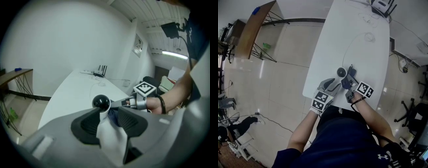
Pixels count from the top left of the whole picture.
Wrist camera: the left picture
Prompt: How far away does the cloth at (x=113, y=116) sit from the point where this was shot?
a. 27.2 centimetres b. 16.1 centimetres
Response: b

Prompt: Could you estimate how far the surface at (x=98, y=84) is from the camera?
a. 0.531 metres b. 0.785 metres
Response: a

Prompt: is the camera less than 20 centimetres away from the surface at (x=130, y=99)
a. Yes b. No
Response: a

